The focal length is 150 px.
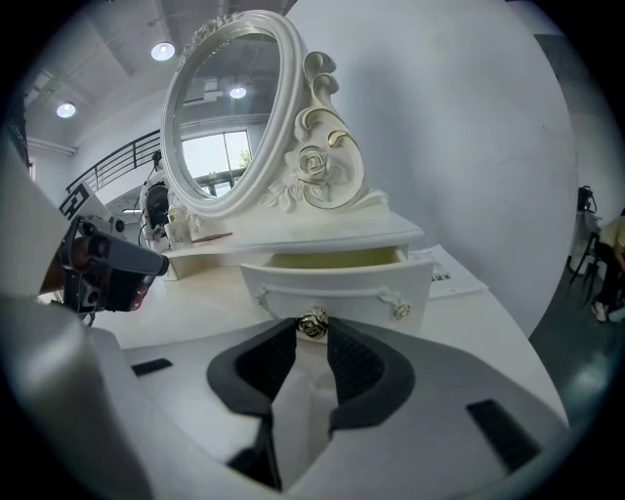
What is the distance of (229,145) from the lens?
2.986m

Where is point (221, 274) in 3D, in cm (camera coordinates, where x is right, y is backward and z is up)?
(-23.4, -33.6, -6.7)

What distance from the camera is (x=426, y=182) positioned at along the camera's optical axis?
1.132 ft

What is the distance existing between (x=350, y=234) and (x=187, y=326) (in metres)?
0.275

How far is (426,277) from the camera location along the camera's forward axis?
0.097 metres

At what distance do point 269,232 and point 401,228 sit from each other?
250 millimetres

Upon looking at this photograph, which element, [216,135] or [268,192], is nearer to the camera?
[268,192]

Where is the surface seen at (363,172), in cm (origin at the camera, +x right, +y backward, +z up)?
(8.1, -21.2, 12.2)

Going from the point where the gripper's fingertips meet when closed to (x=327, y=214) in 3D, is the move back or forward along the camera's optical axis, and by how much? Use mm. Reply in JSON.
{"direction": "forward", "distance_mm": 151}

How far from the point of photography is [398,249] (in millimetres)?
136

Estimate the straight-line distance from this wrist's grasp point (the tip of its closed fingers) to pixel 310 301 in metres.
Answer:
0.014

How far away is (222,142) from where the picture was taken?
2.866m

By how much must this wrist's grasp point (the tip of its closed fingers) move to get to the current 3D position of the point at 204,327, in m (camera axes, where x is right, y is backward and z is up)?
(-0.153, -0.066, -0.064)

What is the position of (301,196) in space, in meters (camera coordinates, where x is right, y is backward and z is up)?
(-0.022, -0.266, 0.097)

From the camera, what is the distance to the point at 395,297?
0.100 m

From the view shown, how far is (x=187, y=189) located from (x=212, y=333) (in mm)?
432

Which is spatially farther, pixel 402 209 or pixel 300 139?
pixel 402 209

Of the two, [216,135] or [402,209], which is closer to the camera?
[402,209]

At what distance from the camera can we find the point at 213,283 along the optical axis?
29.9 centimetres

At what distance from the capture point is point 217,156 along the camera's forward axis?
291.5 centimetres

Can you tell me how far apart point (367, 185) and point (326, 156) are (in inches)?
3.20

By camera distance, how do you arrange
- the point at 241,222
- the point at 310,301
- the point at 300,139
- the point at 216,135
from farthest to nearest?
the point at 216,135 > the point at 241,222 > the point at 300,139 > the point at 310,301

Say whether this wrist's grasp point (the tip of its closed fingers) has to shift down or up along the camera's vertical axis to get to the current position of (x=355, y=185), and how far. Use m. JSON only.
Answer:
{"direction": "up", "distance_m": 0.158}

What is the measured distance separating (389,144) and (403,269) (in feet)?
1.609

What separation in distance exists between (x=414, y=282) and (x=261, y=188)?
0.972 feet

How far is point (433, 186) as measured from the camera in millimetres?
333

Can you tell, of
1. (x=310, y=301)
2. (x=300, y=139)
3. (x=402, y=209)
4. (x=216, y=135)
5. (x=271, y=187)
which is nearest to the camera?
(x=310, y=301)
